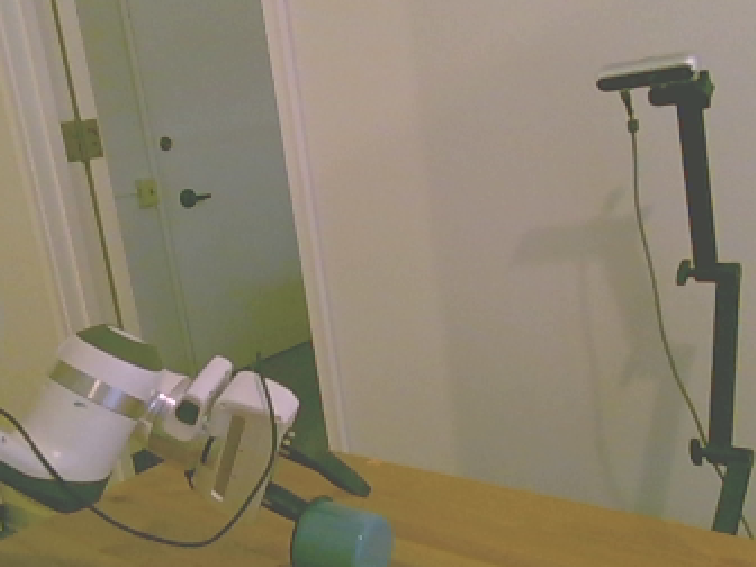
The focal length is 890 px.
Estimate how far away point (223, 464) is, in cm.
93.1
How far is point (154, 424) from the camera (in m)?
0.907
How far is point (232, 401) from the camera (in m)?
0.856
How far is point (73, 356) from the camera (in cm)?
82.0
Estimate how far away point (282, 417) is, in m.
0.855
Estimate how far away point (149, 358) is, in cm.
84.1
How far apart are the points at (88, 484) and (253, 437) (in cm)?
16.2
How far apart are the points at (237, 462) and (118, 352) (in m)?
0.180
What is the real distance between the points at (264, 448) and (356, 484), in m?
0.099
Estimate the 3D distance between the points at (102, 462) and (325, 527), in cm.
24.8
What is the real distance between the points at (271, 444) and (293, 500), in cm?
9.5
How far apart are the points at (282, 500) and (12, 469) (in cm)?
29.0
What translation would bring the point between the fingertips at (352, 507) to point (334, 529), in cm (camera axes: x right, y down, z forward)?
-1.9, 2.7, 1.5
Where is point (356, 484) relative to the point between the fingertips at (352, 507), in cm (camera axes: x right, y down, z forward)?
0.5, -2.9, -3.0
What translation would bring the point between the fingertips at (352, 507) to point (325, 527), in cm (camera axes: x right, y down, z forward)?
-2.9, 2.5, 1.8
